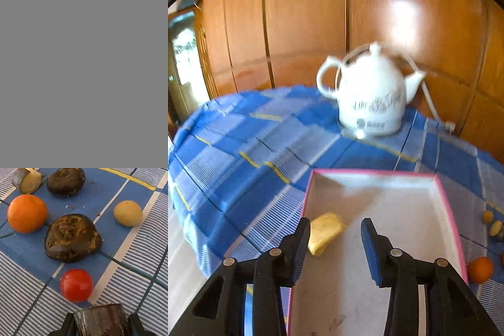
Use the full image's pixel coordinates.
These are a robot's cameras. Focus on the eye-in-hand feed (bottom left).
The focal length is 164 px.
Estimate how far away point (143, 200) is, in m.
0.166
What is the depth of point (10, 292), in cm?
13.6
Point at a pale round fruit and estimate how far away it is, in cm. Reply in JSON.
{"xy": [128, 213], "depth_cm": 14.3}
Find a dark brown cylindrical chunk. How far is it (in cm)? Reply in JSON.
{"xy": [101, 326], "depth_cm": 9.8}
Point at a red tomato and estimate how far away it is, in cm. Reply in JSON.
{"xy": [76, 285], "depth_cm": 11.9}
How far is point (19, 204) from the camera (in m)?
0.129
